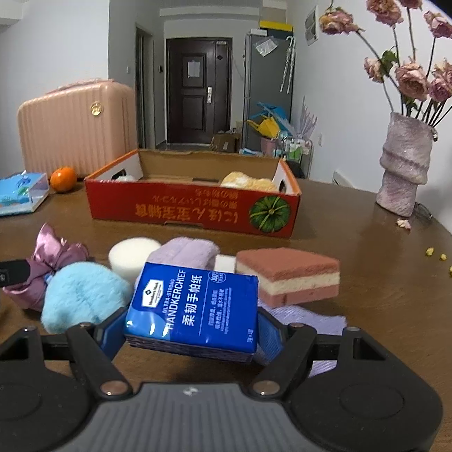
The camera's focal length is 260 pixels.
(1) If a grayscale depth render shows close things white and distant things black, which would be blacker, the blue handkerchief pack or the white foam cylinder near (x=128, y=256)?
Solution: the white foam cylinder
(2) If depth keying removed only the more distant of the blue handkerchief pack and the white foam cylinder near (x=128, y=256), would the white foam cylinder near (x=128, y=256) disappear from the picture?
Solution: yes
